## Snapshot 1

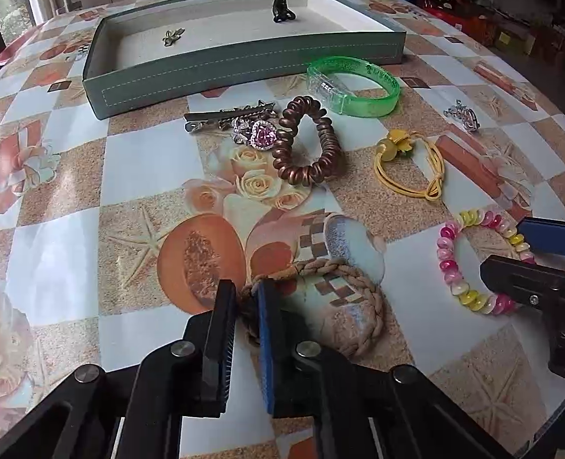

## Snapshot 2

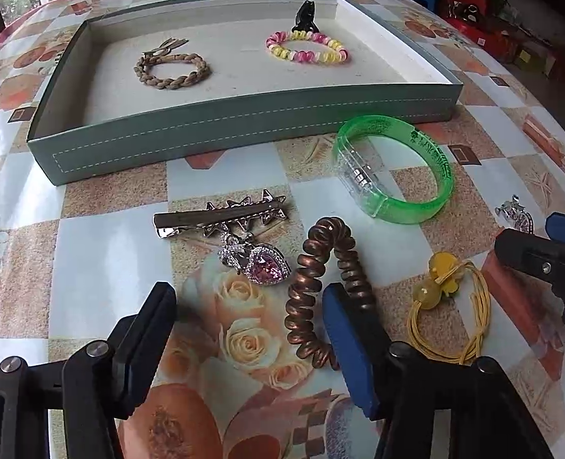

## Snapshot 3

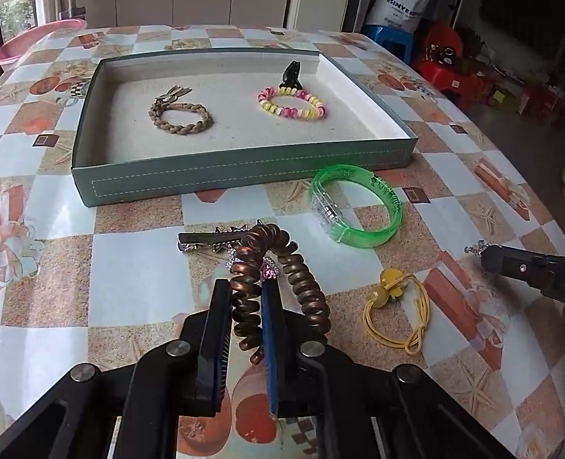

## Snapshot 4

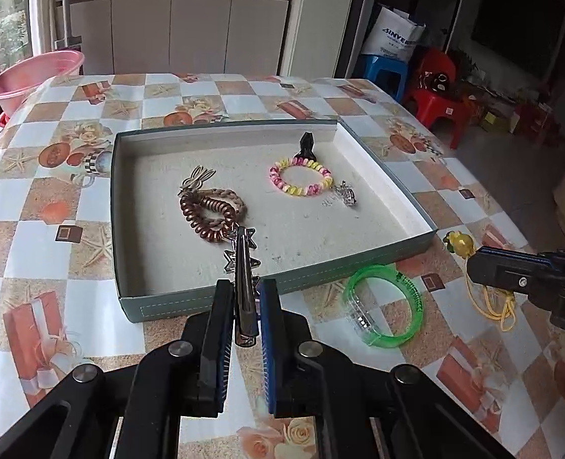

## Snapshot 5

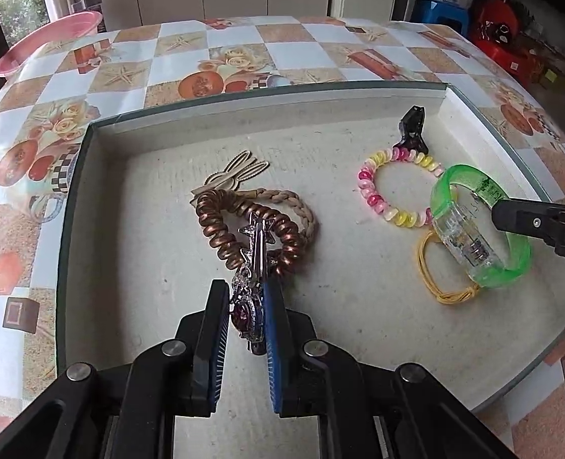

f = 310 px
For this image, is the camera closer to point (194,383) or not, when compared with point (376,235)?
Yes.

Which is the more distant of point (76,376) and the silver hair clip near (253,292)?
The silver hair clip near (253,292) is farther.

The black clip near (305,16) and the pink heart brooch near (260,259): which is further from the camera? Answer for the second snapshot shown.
Probably the black clip.

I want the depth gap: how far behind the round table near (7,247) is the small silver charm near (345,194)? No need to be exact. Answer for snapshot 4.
14 cm, approximately.

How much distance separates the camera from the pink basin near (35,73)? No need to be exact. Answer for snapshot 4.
Approximately 80 cm.

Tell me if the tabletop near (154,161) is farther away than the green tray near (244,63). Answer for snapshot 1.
No.

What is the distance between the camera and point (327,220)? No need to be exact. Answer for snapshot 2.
Approximately 12 cm.

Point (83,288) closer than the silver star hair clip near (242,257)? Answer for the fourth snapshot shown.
No.

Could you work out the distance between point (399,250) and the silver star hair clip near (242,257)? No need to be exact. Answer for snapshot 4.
I get 19 cm.

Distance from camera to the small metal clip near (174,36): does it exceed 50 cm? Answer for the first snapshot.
No.

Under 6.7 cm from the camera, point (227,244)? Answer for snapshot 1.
No.

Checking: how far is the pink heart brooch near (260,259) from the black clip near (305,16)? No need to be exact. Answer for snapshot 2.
The distance is about 25 cm.

